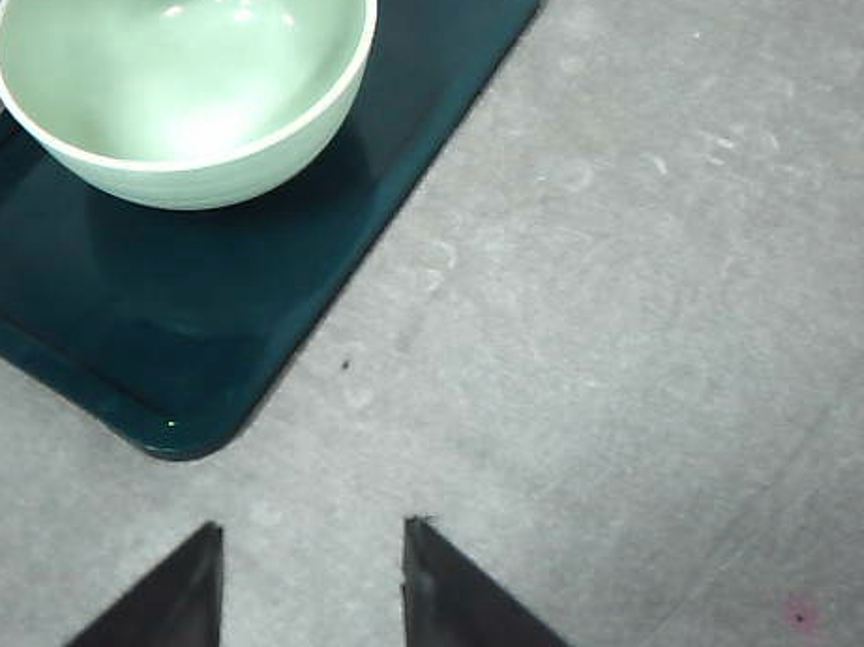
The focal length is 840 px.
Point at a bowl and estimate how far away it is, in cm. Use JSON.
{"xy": [186, 55], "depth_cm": 34.3}
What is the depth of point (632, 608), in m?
0.257
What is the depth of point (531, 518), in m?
0.271
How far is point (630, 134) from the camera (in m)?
0.333
